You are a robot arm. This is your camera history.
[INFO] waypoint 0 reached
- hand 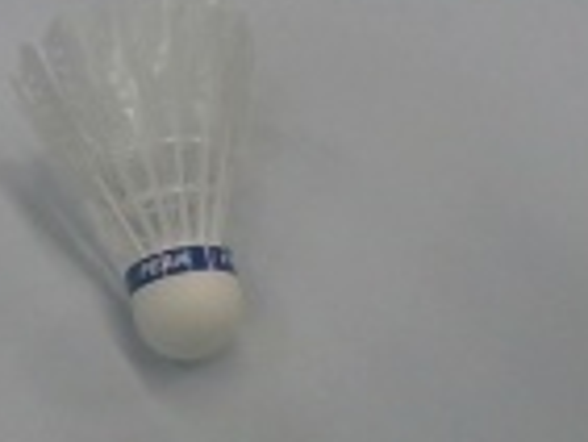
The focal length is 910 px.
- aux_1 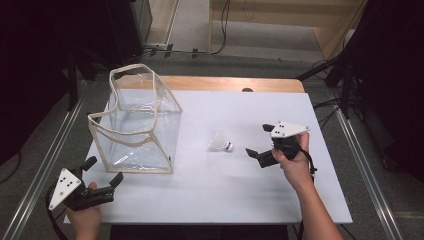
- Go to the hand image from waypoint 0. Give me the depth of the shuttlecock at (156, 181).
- 20.6 cm or so.
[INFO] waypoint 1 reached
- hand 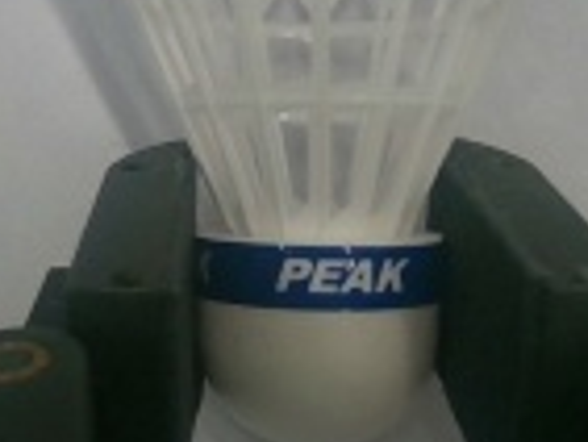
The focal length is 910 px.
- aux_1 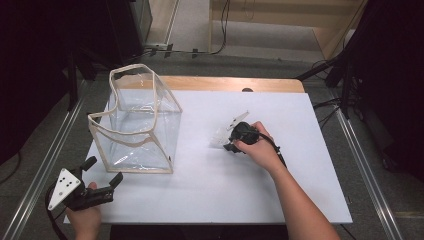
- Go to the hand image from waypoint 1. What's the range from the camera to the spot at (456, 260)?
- Depth: 9.1 cm.
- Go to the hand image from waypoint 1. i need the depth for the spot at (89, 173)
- Roughly 11.1 cm from the viewpoint.
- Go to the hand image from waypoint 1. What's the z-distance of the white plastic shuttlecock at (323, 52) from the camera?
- Approximately 8.5 cm.
